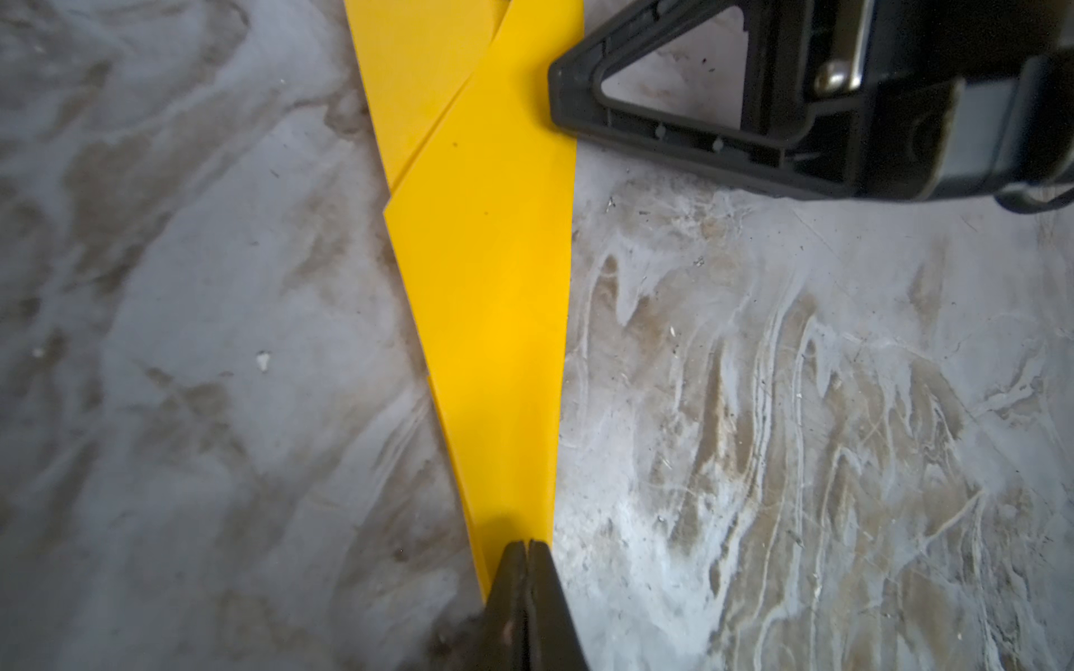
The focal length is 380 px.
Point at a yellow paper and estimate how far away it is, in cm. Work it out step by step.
Location: (479, 208)
Edge pixels: (406, 291), (568, 299)
Span in the image = sqrt((568 - 406)**2 + (299 - 291)**2) = 162 px
Actual span ~ 4.6 cm
Depth = focal length * actual span / span in the image = 380 * 4.6 / 162 = 10.8 cm
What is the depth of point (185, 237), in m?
0.082
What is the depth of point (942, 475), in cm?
17.2
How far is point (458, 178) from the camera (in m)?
0.104
